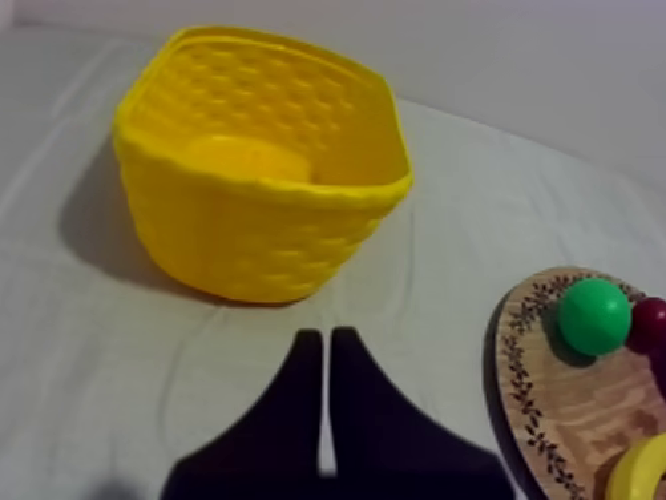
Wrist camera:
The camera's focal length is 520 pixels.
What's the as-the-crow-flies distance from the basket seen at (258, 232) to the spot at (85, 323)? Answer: 138 mm
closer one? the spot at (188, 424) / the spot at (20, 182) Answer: the spot at (188, 424)
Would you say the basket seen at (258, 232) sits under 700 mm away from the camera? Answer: yes
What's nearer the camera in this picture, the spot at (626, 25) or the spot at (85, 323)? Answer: the spot at (85, 323)
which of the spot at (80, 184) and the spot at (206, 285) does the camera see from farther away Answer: the spot at (80, 184)
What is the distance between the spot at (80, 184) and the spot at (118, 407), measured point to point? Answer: 233 mm
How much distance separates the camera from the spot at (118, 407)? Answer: 281 mm
